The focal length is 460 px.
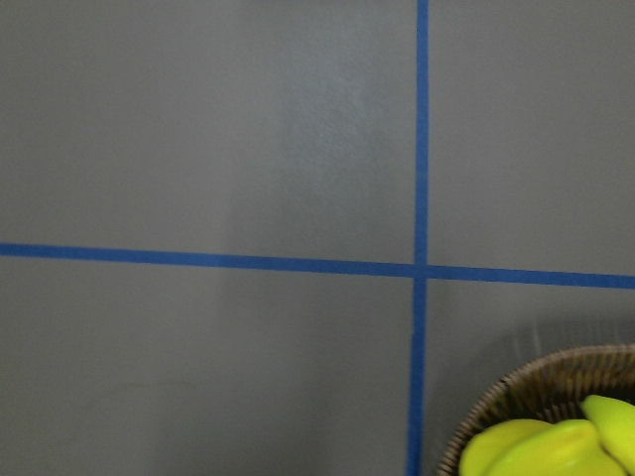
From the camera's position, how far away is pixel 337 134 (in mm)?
375

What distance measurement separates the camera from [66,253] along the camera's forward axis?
0.348 meters

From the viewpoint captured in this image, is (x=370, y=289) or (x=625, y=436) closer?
(x=625, y=436)

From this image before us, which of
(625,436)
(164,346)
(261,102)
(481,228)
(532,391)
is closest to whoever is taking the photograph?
(625,436)

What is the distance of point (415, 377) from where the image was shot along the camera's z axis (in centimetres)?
32.3

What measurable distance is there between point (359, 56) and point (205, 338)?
266 millimetres

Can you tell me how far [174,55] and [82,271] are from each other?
0.651 feet

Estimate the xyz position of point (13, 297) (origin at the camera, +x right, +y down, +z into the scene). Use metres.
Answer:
(-0.226, 0.045, 0.339)

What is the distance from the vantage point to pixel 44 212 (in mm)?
357

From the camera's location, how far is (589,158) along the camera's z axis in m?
0.369

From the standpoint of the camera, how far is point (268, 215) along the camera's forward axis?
0.356 meters

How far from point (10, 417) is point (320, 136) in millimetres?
305

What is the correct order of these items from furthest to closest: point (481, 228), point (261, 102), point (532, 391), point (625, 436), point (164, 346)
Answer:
1. point (261, 102)
2. point (481, 228)
3. point (164, 346)
4. point (532, 391)
5. point (625, 436)

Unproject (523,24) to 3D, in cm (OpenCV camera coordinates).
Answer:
(18.2, -18.8, 40.5)

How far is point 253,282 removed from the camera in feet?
1.120

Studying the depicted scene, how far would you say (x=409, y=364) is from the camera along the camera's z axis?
32.5 centimetres

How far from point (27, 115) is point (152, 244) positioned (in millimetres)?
162

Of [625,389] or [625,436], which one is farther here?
[625,389]

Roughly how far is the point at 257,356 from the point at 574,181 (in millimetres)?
281

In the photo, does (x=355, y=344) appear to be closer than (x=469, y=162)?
Yes

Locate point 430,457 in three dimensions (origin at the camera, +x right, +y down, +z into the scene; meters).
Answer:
(0.076, 0.149, 0.308)

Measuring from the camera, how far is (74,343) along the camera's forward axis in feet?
1.080

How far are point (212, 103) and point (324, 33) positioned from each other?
0.118m
